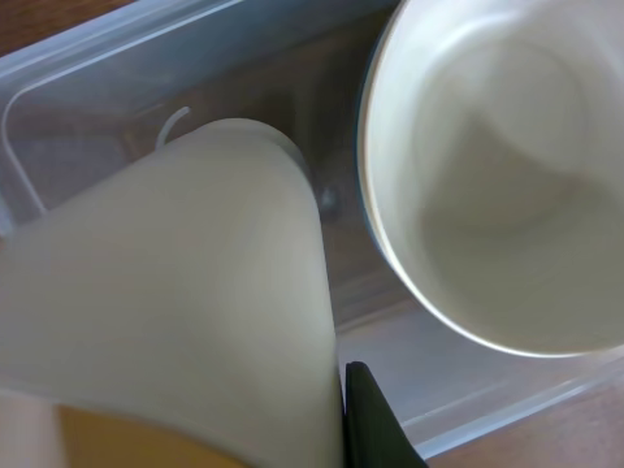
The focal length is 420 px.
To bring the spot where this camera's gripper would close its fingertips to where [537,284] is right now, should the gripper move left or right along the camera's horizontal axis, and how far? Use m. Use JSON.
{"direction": "right", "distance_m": 0.100}

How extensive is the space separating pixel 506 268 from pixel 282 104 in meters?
0.141

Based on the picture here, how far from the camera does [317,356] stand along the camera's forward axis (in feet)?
0.267

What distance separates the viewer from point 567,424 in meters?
0.287

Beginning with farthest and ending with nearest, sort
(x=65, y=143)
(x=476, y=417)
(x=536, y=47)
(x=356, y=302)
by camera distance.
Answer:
(x=476, y=417) > (x=356, y=302) > (x=65, y=143) > (x=536, y=47)

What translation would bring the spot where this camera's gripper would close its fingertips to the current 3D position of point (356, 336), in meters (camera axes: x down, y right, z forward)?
(0.029, 0.022, 0.165)

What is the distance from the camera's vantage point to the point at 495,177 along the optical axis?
21.0 centimetres

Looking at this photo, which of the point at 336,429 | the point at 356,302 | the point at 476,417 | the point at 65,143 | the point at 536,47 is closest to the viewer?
the point at 336,429

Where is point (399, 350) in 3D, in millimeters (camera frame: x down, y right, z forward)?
(74, 56, 265)

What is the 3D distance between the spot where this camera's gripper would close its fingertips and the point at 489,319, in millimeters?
109

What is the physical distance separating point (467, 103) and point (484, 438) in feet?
0.752

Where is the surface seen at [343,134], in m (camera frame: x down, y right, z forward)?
(-0.054, 0.018, 0.228)

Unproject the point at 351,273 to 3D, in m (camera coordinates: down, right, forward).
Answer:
(0.024, 0.024, 0.249)

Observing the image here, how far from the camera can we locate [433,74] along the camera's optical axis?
7.71 inches

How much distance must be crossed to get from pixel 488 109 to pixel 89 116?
0.653 ft

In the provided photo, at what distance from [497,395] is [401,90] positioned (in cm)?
21.5

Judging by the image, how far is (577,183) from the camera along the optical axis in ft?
0.666

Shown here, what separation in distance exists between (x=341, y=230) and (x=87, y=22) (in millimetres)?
164

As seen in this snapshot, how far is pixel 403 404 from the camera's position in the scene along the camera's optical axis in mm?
276

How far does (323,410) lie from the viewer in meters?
0.071

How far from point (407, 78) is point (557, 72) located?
77 millimetres

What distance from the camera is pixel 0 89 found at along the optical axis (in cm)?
12.7

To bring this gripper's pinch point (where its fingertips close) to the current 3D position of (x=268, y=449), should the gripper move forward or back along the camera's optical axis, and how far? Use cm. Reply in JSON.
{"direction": "back", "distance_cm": 3.6}

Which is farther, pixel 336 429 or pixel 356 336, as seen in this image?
pixel 356 336

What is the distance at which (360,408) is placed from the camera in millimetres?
70
